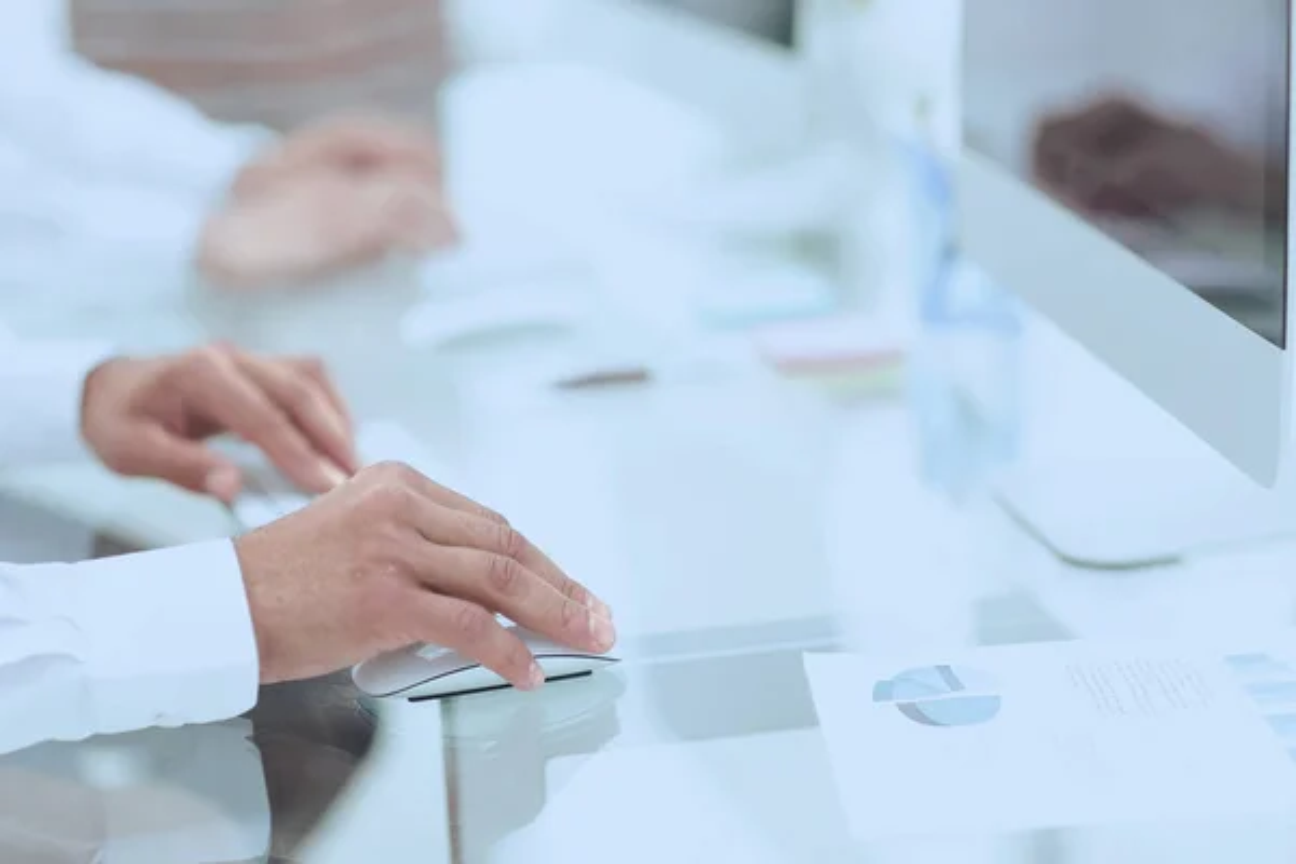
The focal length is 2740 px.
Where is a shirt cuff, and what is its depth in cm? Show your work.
Pixel: (167, 638)
Edge pixels: (156, 724), (178, 547)
Apparent size = √((178 - 156)² + (724 - 547)²) = 178 px
True size ≈ 7.4 cm
Depth = focal length · true size / apparent size = 2740 · 7.4 / 178 = 113.9 cm
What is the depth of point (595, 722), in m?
1.12
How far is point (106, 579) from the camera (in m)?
1.15
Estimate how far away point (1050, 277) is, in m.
1.37
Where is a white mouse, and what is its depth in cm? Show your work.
Pixel: (463, 670)
Edge pixels: (353, 679), (614, 657)
Apparent size = √((614 - 353)² + (679 - 657)²) = 262 px
True size ≈ 10.9 cm
Depth = focal length · true size / apparent size = 2740 · 10.9 / 262 = 114.0 cm
